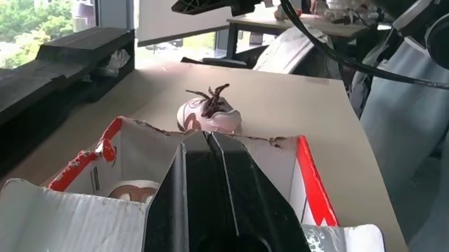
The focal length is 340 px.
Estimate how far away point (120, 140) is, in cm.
31.7
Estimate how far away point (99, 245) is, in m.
0.122
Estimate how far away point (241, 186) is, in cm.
6.6
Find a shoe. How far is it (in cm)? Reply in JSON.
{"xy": [210, 114], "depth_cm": 40.9}
